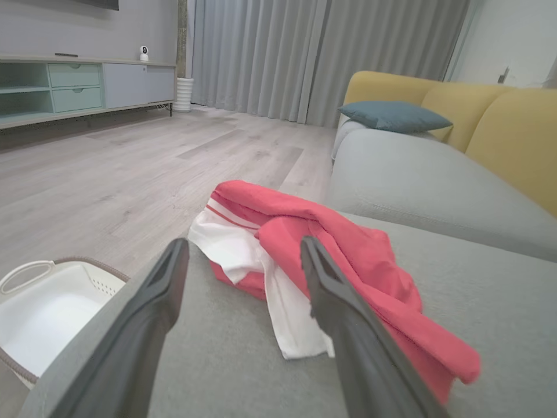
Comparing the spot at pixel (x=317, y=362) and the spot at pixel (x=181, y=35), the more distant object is the spot at pixel (x=181, y=35).
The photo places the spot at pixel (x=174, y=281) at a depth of 8 cm.
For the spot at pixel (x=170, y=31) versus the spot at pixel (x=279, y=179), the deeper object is the spot at pixel (x=170, y=31).
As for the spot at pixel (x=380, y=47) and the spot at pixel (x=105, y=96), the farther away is the spot at pixel (x=380, y=47).
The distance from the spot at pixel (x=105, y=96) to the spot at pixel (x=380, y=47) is 297 cm.
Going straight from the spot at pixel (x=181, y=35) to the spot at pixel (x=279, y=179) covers 243 cm.
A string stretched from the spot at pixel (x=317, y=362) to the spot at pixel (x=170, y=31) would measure 385 cm.
